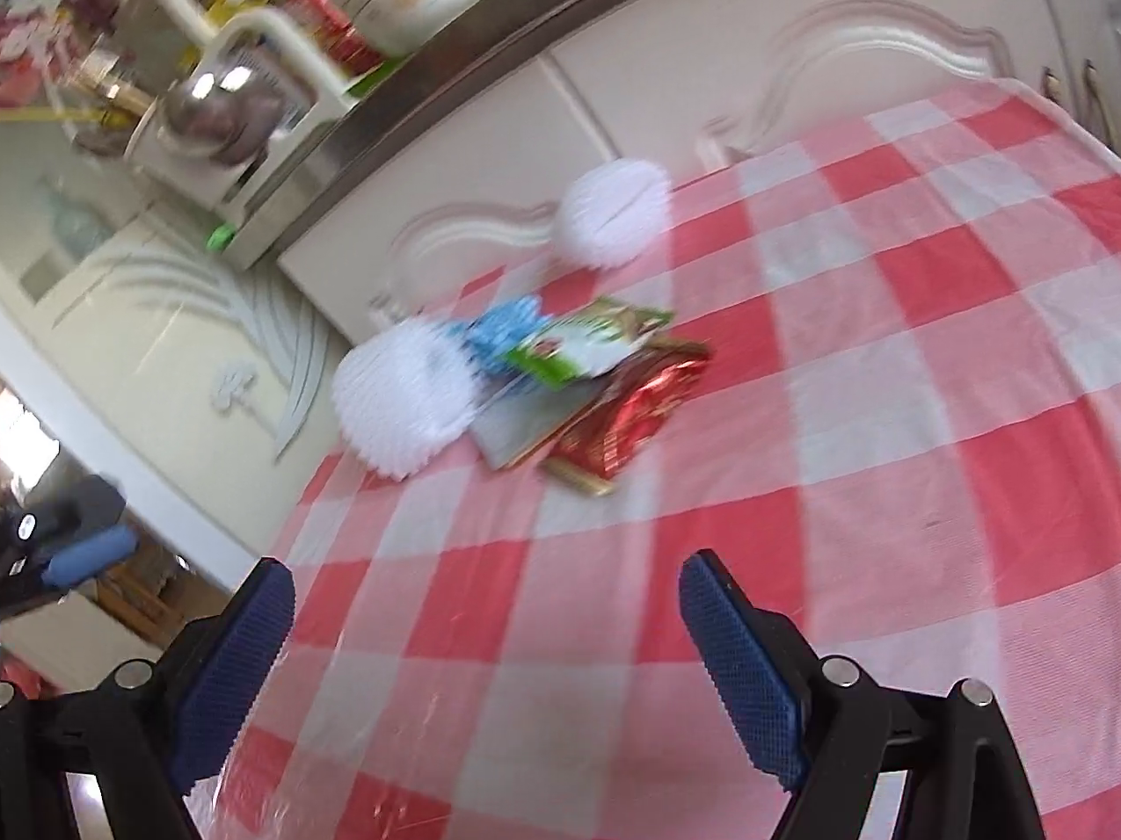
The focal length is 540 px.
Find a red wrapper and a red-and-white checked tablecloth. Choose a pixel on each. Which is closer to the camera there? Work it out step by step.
Red wrapper: at (633, 414), depth ≈ 20.9 cm
Red-and-white checked tablecloth: at (888, 509), depth ≈ 12.5 cm
Depths: 12.5 < 20.9
Closer to the camera: red-and-white checked tablecloth
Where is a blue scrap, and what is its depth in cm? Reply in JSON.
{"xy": [502, 330], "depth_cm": 30.1}
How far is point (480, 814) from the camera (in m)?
0.141
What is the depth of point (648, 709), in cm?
13.6
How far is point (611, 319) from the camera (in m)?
0.256
